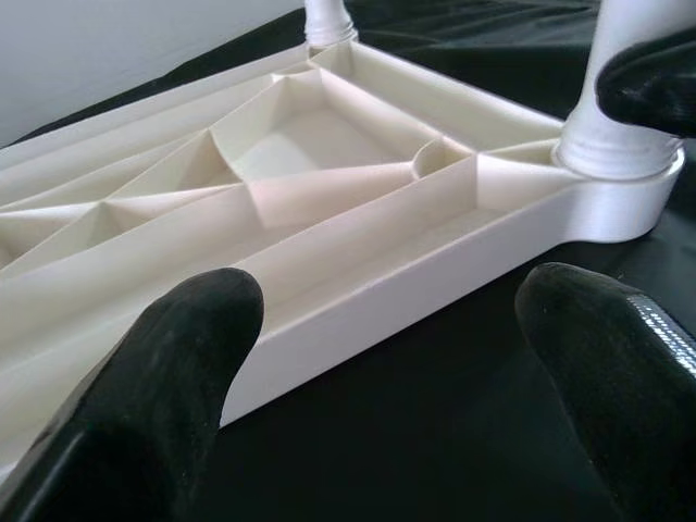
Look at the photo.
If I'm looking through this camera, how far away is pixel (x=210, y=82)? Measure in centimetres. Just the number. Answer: 34.7
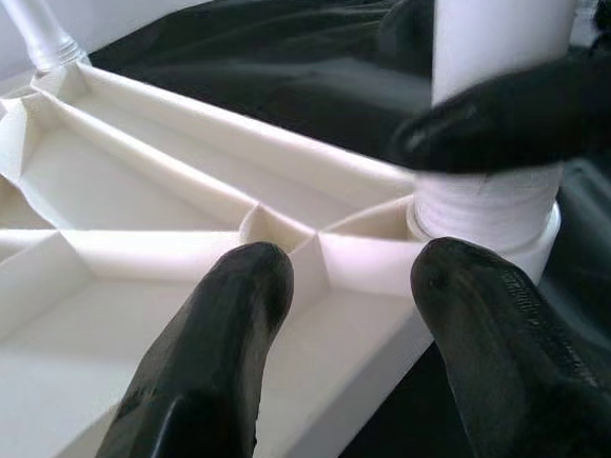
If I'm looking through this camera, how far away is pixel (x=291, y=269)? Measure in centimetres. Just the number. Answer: 9.7
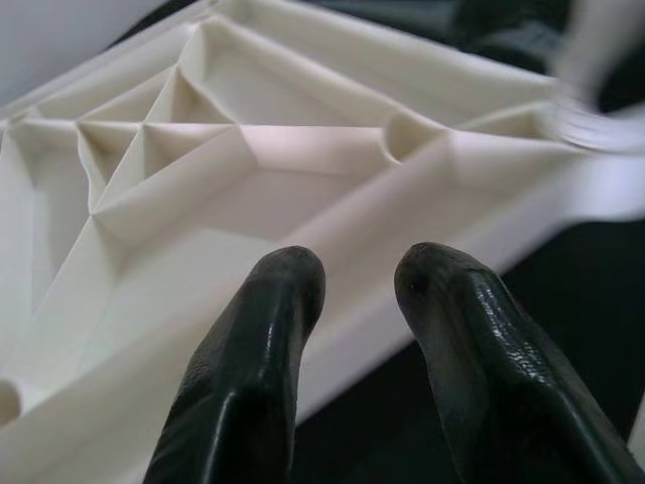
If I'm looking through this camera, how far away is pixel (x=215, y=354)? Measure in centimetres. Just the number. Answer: 6.1
